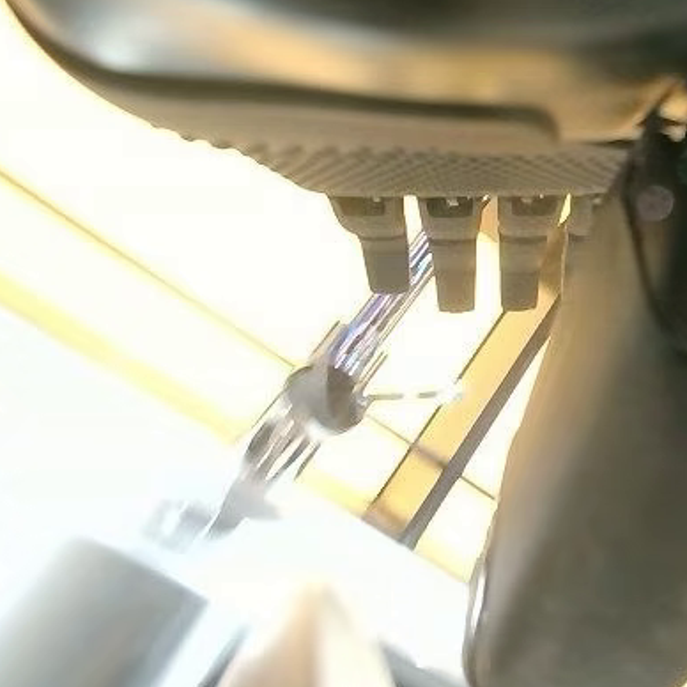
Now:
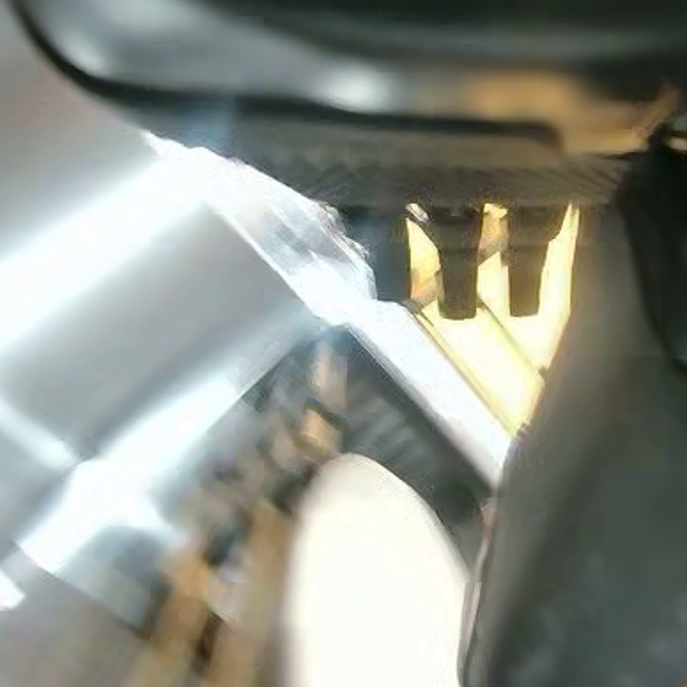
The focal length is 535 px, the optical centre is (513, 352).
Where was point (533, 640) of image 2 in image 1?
on the gripper
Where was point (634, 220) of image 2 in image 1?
on the gripper
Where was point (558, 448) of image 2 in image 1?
on the gripper
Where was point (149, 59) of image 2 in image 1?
on the gripper
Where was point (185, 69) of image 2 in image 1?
on the gripper
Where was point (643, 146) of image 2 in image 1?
on the gripper
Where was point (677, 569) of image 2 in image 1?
on the gripper
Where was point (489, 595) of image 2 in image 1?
on the gripper
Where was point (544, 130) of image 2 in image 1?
on the gripper
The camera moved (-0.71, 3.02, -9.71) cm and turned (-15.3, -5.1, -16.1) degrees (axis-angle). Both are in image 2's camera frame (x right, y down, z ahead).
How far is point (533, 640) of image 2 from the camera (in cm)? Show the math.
In image 1: it moves with the camera, so can't triangulate
Estimated depth ~ 8.1 cm
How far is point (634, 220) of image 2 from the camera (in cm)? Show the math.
In image 1: it moves with the camera, so can't triangulate
Estimated depth ~ 6.0 cm
